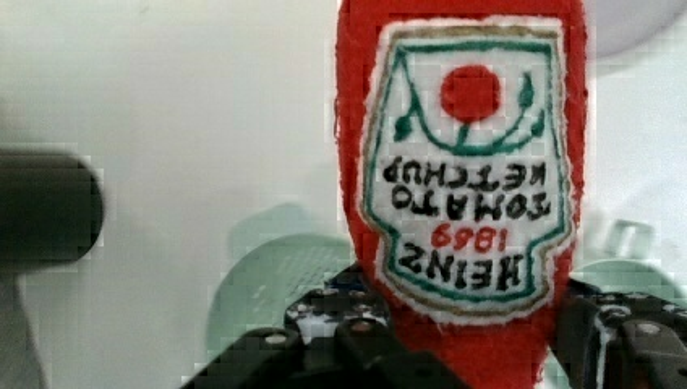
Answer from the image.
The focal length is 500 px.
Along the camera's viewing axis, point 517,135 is 18 cm out.
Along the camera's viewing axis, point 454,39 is 17 cm out.
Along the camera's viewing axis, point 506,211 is 18 cm out.
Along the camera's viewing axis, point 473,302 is 19 cm out.
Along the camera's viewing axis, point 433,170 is 18 cm out.
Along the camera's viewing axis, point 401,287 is 19 cm out.
